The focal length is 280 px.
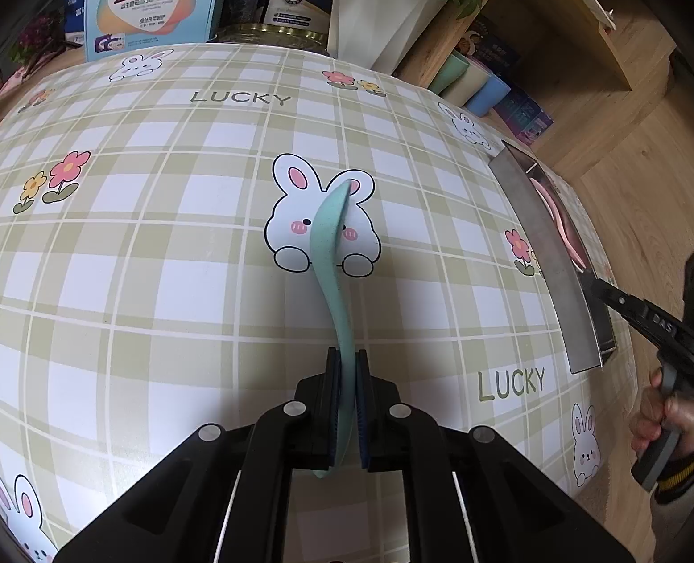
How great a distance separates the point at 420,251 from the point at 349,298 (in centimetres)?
6.6

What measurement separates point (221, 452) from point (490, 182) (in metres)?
0.338

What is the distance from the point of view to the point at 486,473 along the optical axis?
0.158ft

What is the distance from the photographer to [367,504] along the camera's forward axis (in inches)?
4.02

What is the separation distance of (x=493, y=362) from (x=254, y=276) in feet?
0.534

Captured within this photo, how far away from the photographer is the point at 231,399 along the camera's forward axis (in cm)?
10.5

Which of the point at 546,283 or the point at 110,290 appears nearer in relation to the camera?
the point at 110,290

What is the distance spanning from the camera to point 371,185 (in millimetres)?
192

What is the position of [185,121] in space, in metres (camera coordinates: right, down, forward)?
(-0.125, -0.126, 0.161)

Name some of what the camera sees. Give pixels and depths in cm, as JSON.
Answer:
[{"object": "checked tablecloth", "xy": [167, 258], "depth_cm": 11.9}]

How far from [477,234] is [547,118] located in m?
0.582

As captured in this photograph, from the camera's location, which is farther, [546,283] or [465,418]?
[546,283]

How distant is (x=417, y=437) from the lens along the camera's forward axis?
0.203 ft

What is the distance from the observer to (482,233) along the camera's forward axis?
221 mm

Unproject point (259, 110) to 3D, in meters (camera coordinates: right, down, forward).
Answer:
(-0.073, -0.145, 0.191)

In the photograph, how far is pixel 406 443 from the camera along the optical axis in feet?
0.213

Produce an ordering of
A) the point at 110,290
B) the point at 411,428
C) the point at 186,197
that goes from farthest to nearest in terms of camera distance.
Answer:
the point at 186,197 → the point at 110,290 → the point at 411,428

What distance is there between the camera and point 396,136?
0.239m
